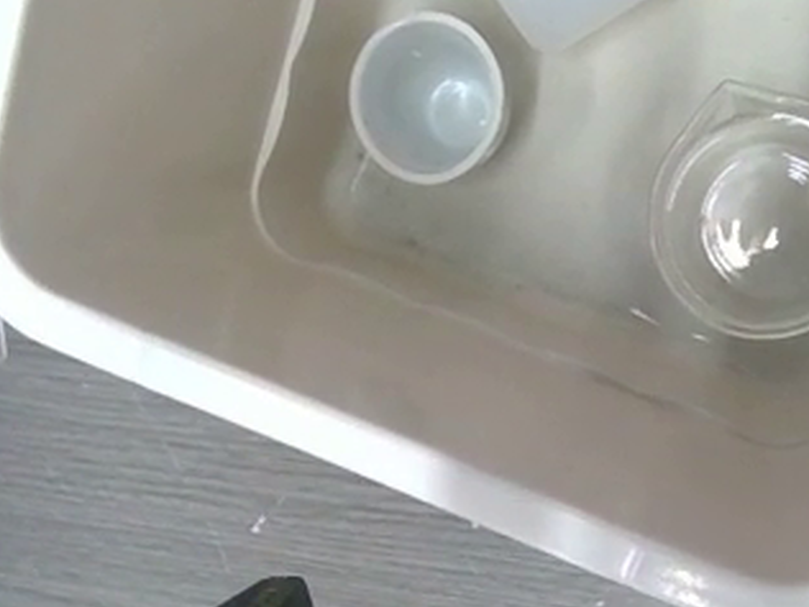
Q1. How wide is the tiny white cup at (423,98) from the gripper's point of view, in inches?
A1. ~1.8 in.

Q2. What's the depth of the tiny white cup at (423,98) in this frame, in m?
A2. ~0.323 m.

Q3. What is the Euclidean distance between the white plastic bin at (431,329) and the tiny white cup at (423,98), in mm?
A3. ~74 mm.

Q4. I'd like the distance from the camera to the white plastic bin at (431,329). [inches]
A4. ~11.8 in.

